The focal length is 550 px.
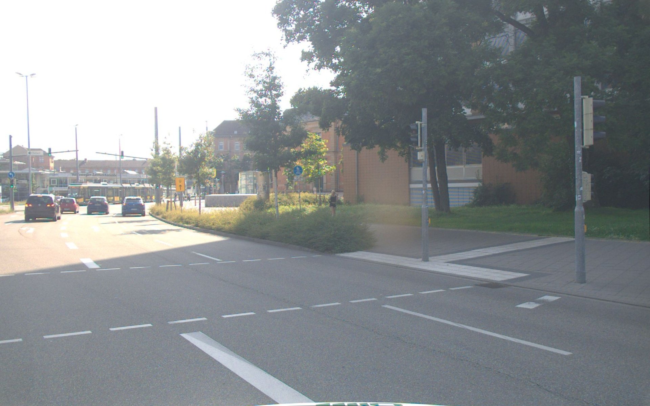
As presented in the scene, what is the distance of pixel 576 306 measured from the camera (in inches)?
312

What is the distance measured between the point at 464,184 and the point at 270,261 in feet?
82.3

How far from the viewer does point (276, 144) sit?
20.2 metres

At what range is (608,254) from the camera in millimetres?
12624

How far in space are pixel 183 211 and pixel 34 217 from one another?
9207 millimetres

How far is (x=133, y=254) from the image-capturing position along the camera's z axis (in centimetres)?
1552

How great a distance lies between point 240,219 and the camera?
22.3 metres

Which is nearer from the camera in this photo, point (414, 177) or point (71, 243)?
point (71, 243)

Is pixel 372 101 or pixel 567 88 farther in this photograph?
pixel 372 101

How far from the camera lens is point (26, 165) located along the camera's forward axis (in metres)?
54.4

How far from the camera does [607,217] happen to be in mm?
19828

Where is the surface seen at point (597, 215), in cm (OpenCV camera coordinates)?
(1017, 58, 2083)

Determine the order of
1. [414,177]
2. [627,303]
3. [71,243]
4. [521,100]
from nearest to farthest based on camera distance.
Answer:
[627,303] < [521,100] < [71,243] < [414,177]

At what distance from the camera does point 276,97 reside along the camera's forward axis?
64.9 ft

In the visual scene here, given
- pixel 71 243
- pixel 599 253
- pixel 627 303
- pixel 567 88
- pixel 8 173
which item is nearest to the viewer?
pixel 627 303

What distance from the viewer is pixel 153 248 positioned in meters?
17.5

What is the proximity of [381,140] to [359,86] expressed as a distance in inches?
282

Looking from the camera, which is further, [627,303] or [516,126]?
[516,126]

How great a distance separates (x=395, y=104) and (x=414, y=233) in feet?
17.8

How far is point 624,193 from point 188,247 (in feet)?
71.3

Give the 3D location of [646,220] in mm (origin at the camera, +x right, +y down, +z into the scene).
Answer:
(10251, 625, 17738)

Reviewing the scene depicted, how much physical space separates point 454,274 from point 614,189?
21.6 meters

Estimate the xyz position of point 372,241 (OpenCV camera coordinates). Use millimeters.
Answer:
(1265, 1204, 16371)
